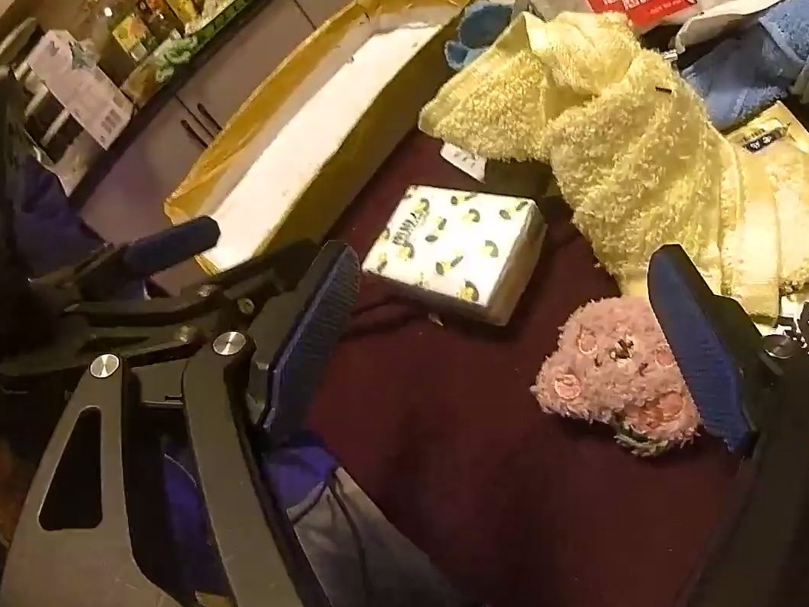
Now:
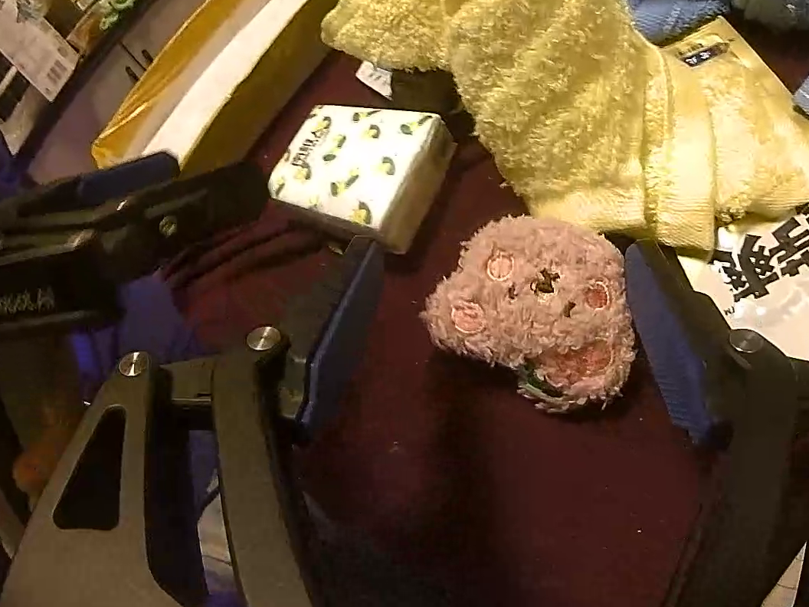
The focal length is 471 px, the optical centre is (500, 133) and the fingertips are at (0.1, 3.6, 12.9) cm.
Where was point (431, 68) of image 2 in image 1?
[527, 159]
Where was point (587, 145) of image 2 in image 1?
[674, 233]
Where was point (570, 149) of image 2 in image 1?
[660, 237]
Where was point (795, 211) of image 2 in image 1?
out of view
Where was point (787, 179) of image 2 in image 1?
out of view
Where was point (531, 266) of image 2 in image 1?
[610, 338]
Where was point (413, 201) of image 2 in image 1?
[514, 279]
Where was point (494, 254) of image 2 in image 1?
[581, 332]
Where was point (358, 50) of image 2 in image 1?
[458, 140]
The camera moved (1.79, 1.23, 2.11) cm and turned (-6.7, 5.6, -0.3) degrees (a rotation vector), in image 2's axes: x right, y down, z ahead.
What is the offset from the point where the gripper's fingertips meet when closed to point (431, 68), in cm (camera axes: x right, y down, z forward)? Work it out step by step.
Match in image 1: (527, 159)
Lens distortion: small
With the camera's turn undone = (527, 159) rotated by (6.7, -5.6, 0.3) degrees = (481, 104)
Disparity in x = 481 - 431 = 50 px
Pixels from centre = 481 - 500 = -19 px
Depth = (focal length * move right - pixels from centre * move ahead) / disparity = (471 * 1.79 - (-19) * 2.11) / 50 = (843.09 - (-40.09)) / 50 = 883.18 / 50 = 17.7 cm
Right of the camera = (x - centre x) * depth / focal length = (431 - 500) * 17.7 / 471 = -2.6 cm
Down from the camera = (y - centre y) * depth / focal length = (68 - 133) * 17.7 / 471 = -2.4 cm
From the fingertips = (right, down, depth) - fingertips = (-2.6, -2.4, 17.7) - (0.1, 3.6, 12.9) = (-2.7, -6.0, 4.8) cm
Would the fingertips close on that exact spot? no
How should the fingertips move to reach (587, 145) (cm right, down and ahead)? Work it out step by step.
Match in image 1: (674, 233)
Lens distortion: too large to triangulate
Estimated depth: about 13.1 cm
Right of the camera = (x - centre x) * depth / focal length = (587 - 500) * 13.1 / 471 = 2.4 cm
Down from the camera = (y - centre y) * depth / focal length = (145 - 133) * 13.1 / 471 = 0.3 cm
From the fingertips = (right, down, depth) - fingertips = (2.4, 0.3, 13.1) - (0.1, 3.6, 12.9) = (2.3, -3.3, 0.2) cm
Would the fingertips close on that exact spot? no
